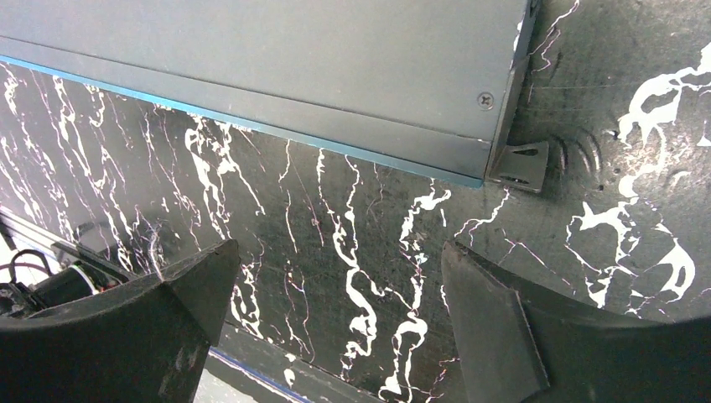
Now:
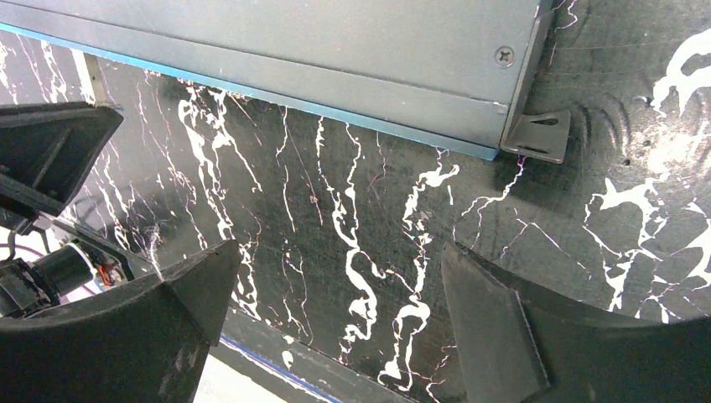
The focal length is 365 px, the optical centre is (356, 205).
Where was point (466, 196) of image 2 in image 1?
[458, 219]
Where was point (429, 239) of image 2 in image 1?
[425, 259]
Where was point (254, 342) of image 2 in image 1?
[256, 360]
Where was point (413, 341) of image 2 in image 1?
[412, 356]
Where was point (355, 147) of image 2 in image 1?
[354, 173]
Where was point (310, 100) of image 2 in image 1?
[311, 134]
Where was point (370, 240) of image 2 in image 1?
[369, 260]
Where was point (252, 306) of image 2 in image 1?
[255, 325]
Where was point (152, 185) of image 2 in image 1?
[157, 209]
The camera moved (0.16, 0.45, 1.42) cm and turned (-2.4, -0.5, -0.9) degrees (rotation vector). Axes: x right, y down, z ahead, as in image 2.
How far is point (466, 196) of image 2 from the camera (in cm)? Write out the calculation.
Match in image 1: (458, 219)
Lens distortion: small
With the camera's turn undone = (458, 219) rotated by (2.4, 0.5, 0.9) degrees = (461, 205)
Disparity in y = 205 - 196 = 9 px, too small to triangulate
Estimated depth ≈ 18.8 cm
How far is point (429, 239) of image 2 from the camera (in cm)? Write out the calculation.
Match in image 1: (425, 259)
Lens distortion: small
With the camera's turn undone = (425, 259) rotated by (2.4, 0.5, 0.9) degrees = (427, 245)
Disparity in y = 245 - 239 = 6 px, too small to triangulate
Estimated depth ≈ 21.3 cm
